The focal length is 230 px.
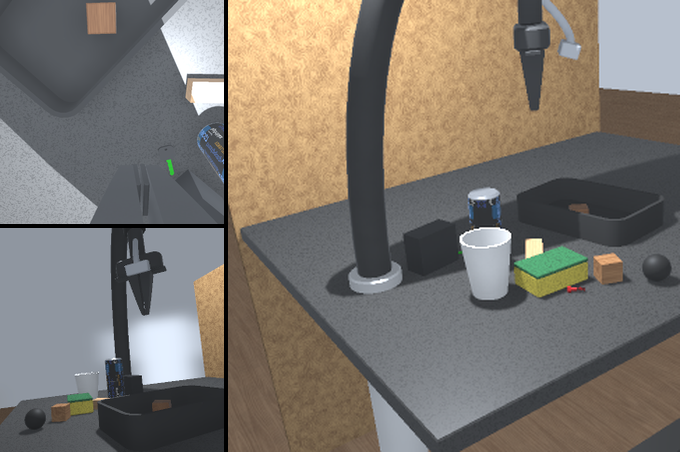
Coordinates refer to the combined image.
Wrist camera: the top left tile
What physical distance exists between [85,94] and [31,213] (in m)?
0.25

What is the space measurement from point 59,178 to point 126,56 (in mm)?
238

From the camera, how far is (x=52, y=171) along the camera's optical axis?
37.9 centimetres

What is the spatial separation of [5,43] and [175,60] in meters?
0.23

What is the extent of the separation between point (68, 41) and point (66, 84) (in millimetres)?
60

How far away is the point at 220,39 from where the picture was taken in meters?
0.30

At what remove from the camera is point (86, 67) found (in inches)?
12.43

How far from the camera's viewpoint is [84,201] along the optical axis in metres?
0.40

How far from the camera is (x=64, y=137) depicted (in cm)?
35.6

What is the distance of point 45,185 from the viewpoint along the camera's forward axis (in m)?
0.39

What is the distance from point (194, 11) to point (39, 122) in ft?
0.88

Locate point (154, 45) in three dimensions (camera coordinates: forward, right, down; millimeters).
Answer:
(306, 57, -90)

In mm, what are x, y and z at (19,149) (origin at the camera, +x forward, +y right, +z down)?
(367, -150, 61)

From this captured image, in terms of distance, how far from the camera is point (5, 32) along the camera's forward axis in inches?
11.99

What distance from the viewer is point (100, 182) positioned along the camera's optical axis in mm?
382

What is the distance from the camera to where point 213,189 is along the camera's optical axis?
0.38 metres

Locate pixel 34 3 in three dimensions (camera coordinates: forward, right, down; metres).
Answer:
(0.291, -0.100, -0.140)

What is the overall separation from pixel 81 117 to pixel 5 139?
0.13 meters
